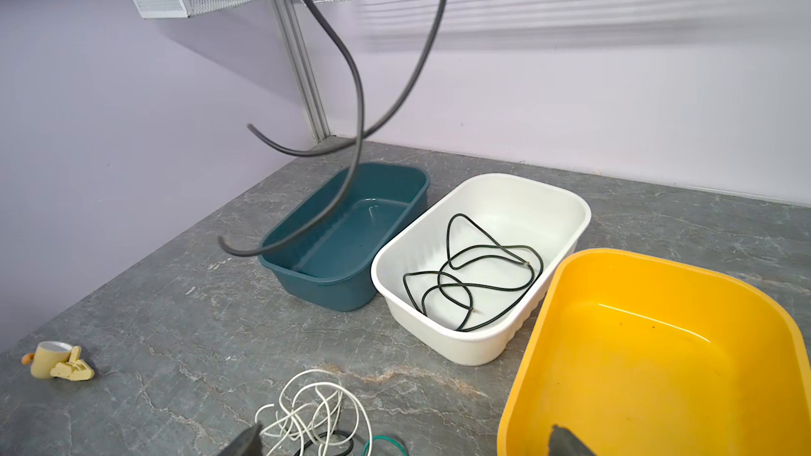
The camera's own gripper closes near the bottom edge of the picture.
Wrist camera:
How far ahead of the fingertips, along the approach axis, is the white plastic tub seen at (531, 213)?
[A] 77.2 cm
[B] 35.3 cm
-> [B] 35.3 cm
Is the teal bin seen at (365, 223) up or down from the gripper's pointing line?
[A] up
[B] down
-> [B] down
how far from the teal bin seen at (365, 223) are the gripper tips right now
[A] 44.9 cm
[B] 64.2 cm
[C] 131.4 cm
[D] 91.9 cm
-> [A] 44.9 cm
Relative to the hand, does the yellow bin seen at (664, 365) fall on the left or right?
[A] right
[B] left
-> [A] right
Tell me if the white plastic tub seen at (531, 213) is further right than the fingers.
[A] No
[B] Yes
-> [B] Yes
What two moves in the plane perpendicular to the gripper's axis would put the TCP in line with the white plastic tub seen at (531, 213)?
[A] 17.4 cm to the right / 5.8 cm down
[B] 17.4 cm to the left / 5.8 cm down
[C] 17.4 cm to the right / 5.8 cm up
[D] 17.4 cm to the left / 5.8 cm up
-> [A] 17.4 cm to the right / 5.8 cm down
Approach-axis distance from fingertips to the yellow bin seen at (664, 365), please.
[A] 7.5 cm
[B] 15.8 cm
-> [B] 15.8 cm
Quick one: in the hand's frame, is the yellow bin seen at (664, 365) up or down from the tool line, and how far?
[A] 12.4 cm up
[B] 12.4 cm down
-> [B] 12.4 cm down
